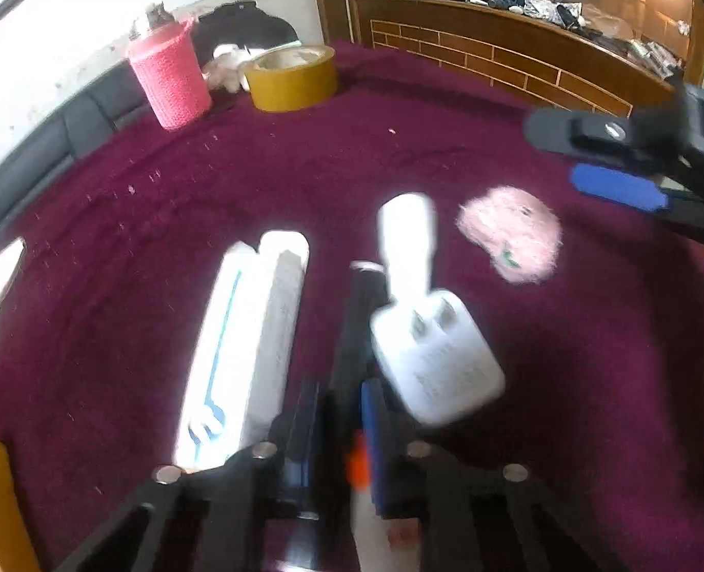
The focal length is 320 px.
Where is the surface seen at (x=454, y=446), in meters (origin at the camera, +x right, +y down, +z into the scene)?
(0.044, 0.067, 0.115)

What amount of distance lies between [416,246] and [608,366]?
0.125m

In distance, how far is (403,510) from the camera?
0.061 metres

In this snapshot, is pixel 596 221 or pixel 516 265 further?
pixel 596 221

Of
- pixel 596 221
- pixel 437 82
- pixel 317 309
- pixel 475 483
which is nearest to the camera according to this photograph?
pixel 475 483

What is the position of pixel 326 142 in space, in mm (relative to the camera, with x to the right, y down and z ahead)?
(-21, -125, 252)

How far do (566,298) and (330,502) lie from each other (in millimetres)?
157

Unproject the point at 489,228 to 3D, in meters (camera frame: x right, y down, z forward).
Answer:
(0.074, -0.032, 0.156)

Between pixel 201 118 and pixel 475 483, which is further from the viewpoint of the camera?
pixel 201 118

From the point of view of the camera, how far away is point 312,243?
18.6cm

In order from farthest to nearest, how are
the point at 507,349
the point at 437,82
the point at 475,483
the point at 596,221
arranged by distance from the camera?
the point at 437,82
the point at 596,221
the point at 507,349
the point at 475,483

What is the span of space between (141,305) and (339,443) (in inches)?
6.19

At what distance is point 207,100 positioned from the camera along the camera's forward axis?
32.7 centimetres

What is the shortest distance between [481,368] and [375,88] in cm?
33.1

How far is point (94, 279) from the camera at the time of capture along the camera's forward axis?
19.2 centimetres

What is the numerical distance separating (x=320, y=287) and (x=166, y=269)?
4.37 inches

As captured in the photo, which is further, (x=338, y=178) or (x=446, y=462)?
(x=338, y=178)

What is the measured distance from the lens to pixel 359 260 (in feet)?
0.574

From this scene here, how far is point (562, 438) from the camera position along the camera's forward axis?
10.8 centimetres

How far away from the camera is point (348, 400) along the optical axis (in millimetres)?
110

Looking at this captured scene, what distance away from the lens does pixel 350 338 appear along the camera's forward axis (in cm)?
12.9

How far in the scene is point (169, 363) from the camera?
147 millimetres

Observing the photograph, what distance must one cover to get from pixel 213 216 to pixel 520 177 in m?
0.234
